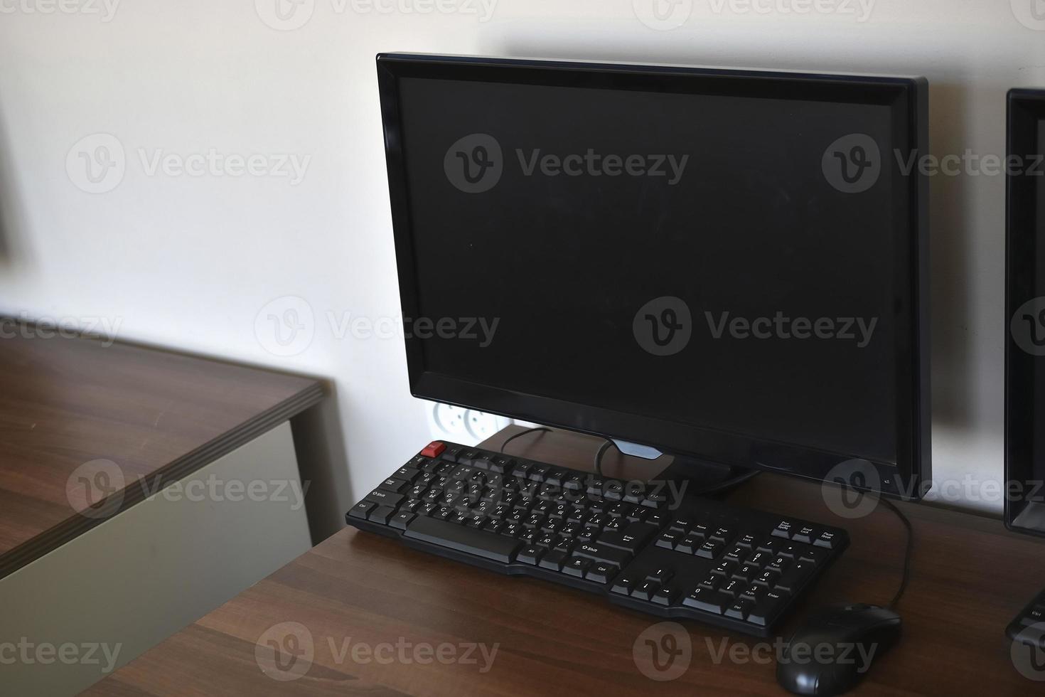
Can you tell how far the keyboard key at <463, 539> is from the camera in m? Format: JSON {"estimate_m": 1.48}
Find the distance between the computer monitor at <670, 255> and the camera. Use m. Format: JSON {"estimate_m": 1.45}
So which is further, the spot at pixel <71, 188> or the spot at pixel <495, 168>? Format: JSON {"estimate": "spot at pixel <71, 188>"}
Judging by depth only, is the spot at pixel <357, 444> nearer to the viewer than the spot at pixel <683, 237>? Format: JSON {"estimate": false}
